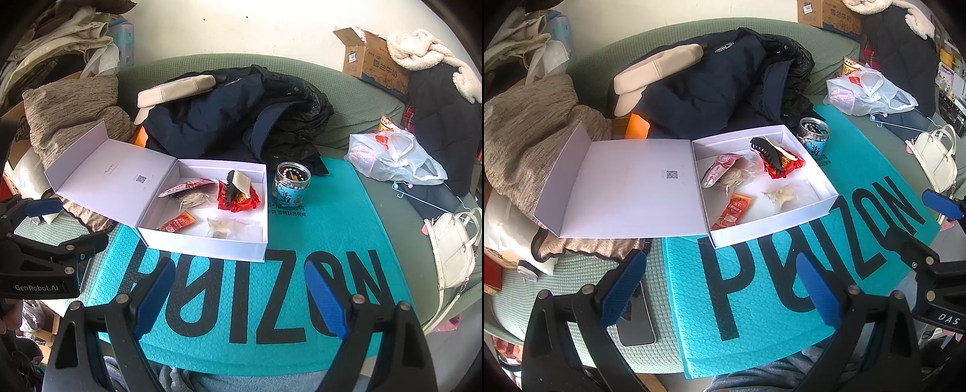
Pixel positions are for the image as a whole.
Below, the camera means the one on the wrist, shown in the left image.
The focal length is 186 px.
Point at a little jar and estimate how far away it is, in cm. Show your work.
Position in the image: (291, 184)
Endpoints: (274, 180), (305, 190)
Size in the image = √((305 − 274)² + (190 − 180)²) = 33 px
True size ≈ 7.2 cm
Distance = focal length × true size / size in the image = 186 × 7.2 / 33 = 40.6 cm
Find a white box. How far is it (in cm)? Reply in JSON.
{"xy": [210, 244], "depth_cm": 29.5}
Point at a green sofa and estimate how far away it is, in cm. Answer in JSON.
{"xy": [346, 99], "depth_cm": 56.2}
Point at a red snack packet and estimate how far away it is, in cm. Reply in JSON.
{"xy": [241, 200], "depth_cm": 37.8}
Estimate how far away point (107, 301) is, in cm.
23.6
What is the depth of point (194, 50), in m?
0.571
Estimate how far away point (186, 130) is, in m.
0.387
